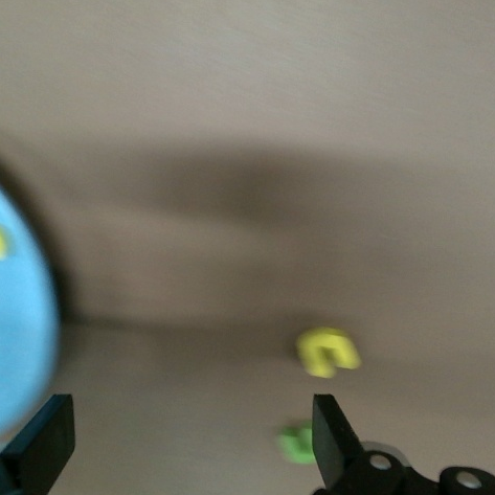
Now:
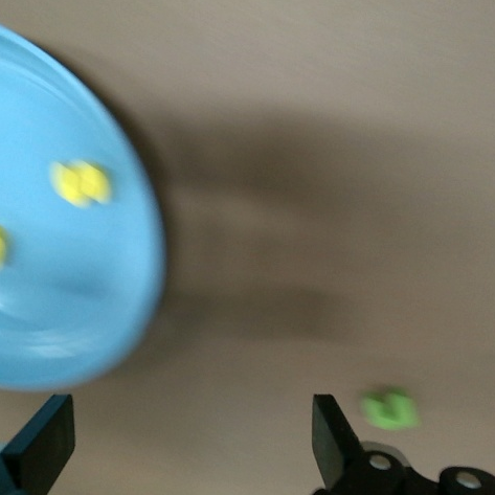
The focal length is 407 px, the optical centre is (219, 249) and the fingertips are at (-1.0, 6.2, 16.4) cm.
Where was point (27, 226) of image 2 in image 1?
out of view
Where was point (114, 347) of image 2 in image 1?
[18, 402]
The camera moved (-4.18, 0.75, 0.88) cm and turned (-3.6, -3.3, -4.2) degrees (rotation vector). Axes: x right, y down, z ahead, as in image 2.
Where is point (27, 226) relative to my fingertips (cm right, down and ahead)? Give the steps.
Same point in image 1: out of view, so can't triangulate
Estimated depth ≈ 21.9 cm
Right of the camera = (x - centre x) × depth / focal length = (27 - 219) × 21.9 / 407 = -10.3 cm
Down from the camera = (y - centre y) × depth / focal length = (226 - 249) × 21.9 / 407 = -1.2 cm
Offset = (right, down, depth) - fingertips = (-10.3, -1.2, 21.9) - (-1.0, 6.2, 16.4) = (-9.3, -7.4, 5.5) cm
Between the fingers? no
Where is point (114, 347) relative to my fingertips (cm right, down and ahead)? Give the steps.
Same point in image 1: (18, 402)
Lens distortion: small
With the camera's turn undone = (18, 402) rotated by (3.6, 3.3, 4.2) degrees = (41, 356)
Parallax in x = 41 - 114 = -73 px
Pixels from centre = 41 - 219 = -178 px
Depth = (focal length × move right - pixels from centre × move ahead) / parallax = (407 × (-4.18) - (-178) × 0.88) / (-73) = (-1701.26 - (-156.64)) / (-73) = -1544.62 / (-73) = 21.2 cm
Right of the camera = (x - centre x) × depth / focal length = (114 - 219) × 21.2 / 407 = -5.5 cm
Down from the camera = (y - centre y) × depth / focal length = (347 - 249) × 21.2 / 407 = 5.1 cm
Offset = (right, down, depth) - fingertips = (-5.5, 5.1, 21.2) - (-1.0, 6.2, 16.4) = (-4.5, -1.1, 4.8) cm
Between the fingers? no
